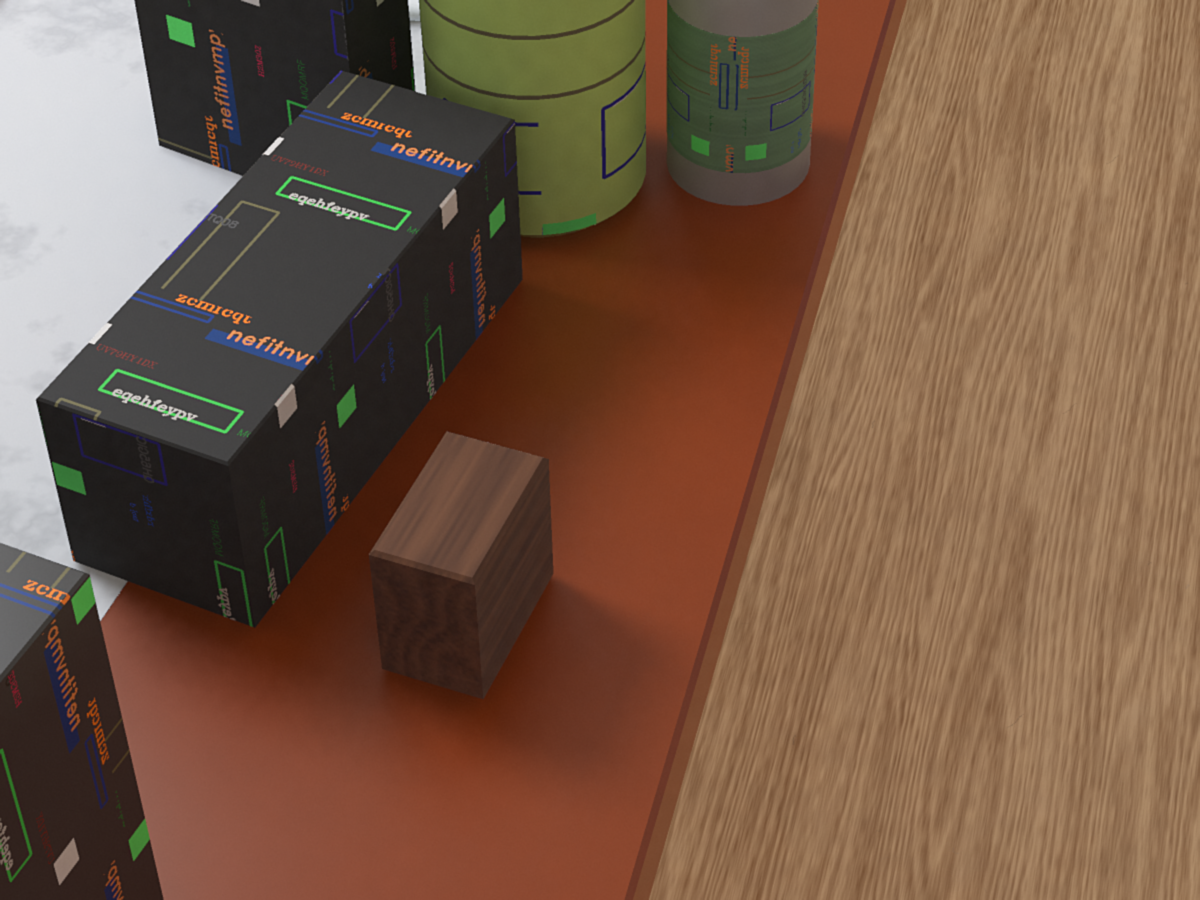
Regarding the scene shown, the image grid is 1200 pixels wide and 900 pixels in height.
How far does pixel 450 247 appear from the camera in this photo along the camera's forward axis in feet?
2.744

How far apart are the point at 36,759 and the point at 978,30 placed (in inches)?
75.51

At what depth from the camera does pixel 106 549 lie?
795mm

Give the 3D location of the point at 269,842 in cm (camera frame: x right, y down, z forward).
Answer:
(-9.5, 11.2, 72.8)

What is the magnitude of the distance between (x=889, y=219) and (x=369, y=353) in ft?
4.732

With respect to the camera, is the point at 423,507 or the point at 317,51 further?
the point at 317,51

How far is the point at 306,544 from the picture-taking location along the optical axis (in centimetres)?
80.2

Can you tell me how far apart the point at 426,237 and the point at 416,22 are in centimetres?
22.7

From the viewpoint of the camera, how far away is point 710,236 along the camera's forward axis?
0.920 metres

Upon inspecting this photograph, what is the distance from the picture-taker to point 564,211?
0.907 m

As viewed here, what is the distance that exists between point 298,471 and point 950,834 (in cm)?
103.3

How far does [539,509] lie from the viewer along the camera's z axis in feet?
2.523

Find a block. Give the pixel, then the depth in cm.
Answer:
(463,564), 73.3 cm

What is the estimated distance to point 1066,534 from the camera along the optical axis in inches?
75.83

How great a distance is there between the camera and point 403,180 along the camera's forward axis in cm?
83.0

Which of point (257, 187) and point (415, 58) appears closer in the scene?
point (257, 187)

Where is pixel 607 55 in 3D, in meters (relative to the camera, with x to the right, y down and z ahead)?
(0.003, -0.135, 0.870)

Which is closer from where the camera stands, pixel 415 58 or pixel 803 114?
pixel 803 114
